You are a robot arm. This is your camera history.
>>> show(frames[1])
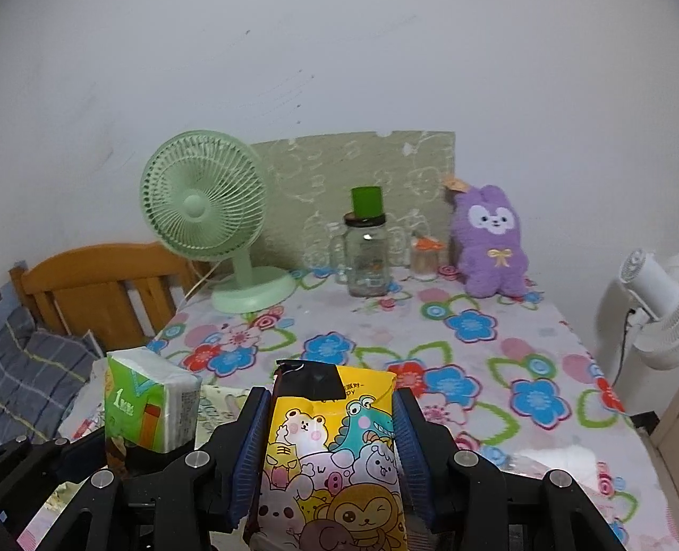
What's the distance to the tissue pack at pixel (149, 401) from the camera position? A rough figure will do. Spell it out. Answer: Ten centimetres.
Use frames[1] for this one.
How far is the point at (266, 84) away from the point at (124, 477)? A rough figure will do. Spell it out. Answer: Sixty-seven centimetres.
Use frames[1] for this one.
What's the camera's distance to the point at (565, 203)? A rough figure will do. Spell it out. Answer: Fifty-nine centimetres.
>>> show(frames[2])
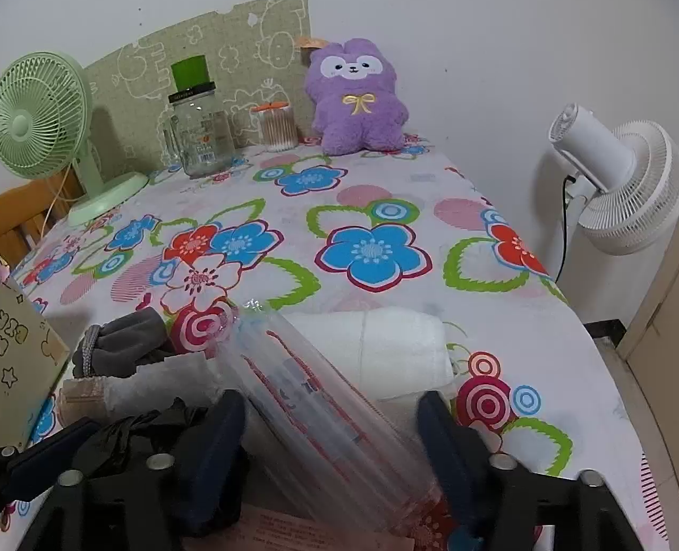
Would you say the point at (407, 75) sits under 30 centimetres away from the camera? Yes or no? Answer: No.
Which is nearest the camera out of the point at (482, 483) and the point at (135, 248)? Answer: The point at (482, 483).
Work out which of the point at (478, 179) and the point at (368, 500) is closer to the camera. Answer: The point at (368, 500).
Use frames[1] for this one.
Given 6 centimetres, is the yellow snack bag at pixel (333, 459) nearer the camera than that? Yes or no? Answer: No.
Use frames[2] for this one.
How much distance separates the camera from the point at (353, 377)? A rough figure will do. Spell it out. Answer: Twelve centimetres.
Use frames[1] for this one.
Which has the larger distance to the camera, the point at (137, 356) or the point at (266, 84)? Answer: The point at (266, 84).
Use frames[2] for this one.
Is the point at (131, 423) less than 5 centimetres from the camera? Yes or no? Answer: No.
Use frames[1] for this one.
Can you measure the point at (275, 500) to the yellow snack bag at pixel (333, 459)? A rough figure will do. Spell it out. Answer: Two centimetres.
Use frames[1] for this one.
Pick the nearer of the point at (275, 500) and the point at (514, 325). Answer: The point at (275, 500).
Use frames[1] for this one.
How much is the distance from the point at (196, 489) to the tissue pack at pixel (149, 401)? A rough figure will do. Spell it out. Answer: Six centimetres.
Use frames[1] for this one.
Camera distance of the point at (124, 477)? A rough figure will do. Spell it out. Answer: Ten centimetres.
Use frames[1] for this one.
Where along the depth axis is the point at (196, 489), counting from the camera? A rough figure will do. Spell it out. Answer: Six centimetres.
